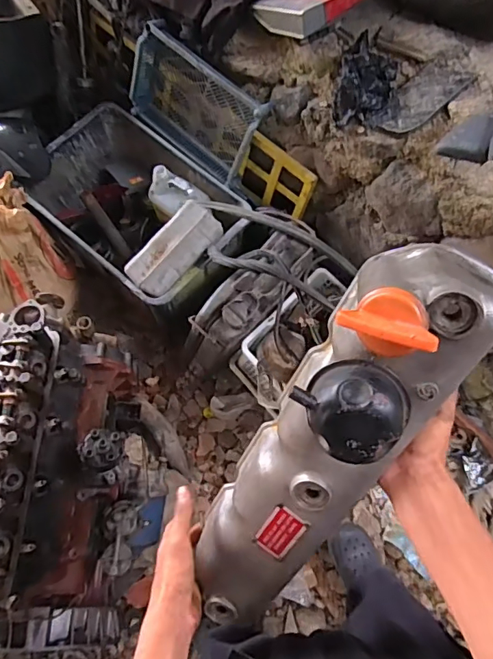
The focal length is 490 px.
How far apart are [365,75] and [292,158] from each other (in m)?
0.278

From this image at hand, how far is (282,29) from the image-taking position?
3.606ft

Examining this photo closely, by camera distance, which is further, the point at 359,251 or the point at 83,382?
the point at 359,251

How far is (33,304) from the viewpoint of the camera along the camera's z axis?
1.053 m

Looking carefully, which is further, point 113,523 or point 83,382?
point 83,382

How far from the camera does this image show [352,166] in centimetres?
117.9

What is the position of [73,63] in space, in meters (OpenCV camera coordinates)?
(-0.537, -0.825, 1.487)

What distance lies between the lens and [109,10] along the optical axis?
4.331 ft

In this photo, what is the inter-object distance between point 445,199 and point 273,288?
437mm

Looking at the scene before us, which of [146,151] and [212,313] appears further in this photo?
[146,151]

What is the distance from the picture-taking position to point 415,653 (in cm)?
50.9

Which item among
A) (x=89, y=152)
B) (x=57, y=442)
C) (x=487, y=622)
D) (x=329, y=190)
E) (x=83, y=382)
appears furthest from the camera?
(x=89, y=152)

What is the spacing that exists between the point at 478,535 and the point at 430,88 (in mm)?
1005

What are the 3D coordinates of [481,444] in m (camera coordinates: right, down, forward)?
(0.693, 0.337, 1.440)

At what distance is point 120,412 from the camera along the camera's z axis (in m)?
1.236

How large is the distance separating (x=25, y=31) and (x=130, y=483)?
1.203 meters

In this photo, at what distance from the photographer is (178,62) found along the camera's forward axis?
1319mm

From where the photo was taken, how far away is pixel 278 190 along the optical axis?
136.7 centimetres

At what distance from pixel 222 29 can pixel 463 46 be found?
0.577 meters

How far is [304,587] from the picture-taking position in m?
1.351

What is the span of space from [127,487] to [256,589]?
2.110ft

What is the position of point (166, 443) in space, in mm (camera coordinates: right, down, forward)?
(-228, 321, 1385)

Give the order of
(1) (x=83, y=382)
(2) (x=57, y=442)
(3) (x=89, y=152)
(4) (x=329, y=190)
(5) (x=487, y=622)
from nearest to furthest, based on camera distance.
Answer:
(5) (x=487, y=622) < (2) (x=57, y=442) < (1) (x=83, y=382) < (4) (x=329, y=190) < (3) (x=89, y=152)
